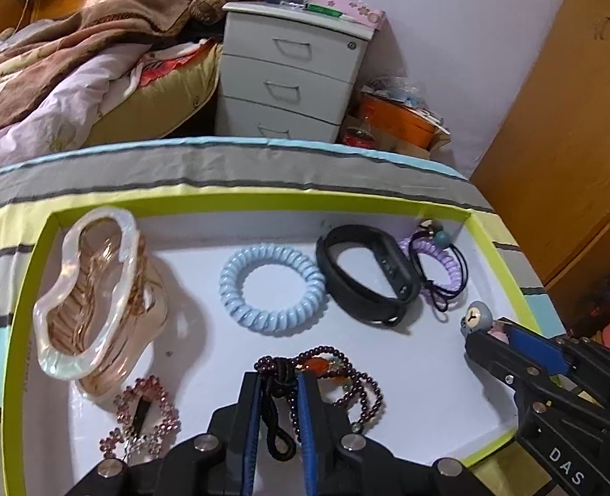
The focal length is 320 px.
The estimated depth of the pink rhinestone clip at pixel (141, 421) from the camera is 10 cm.
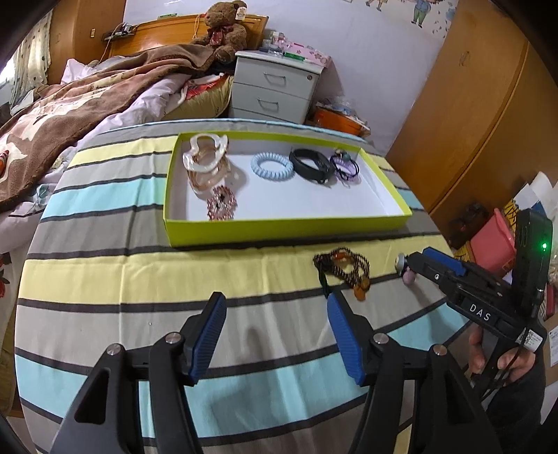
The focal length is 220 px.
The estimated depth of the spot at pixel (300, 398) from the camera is 12 cm.
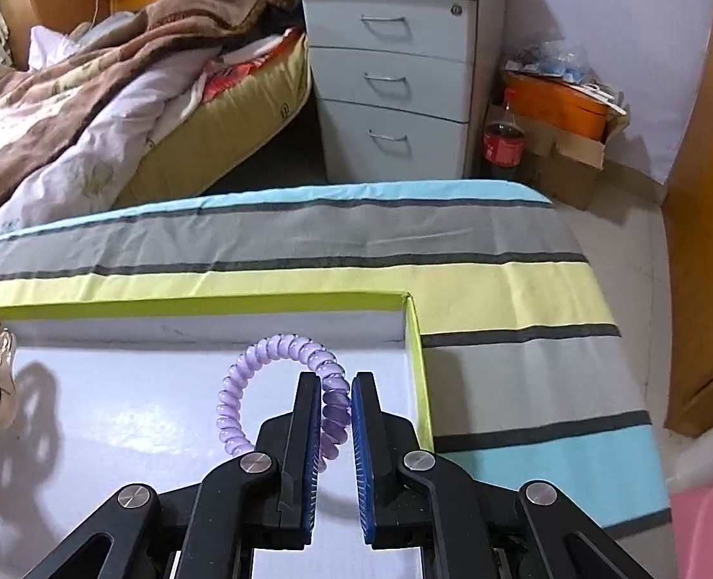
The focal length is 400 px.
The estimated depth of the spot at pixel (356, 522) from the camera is 13 cm.
